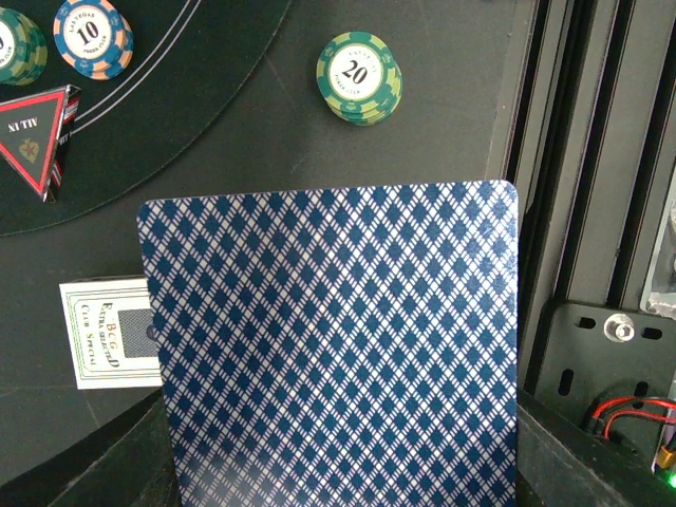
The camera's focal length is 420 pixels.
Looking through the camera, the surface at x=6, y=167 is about 25.1cm away.
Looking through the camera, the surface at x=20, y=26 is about 22.5cm away.
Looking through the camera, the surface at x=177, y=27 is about 23.1cm away.
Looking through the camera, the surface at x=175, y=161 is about 24.2cm away.
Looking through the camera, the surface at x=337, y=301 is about 7.0cm away.
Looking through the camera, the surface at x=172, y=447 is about 7.5cm away.
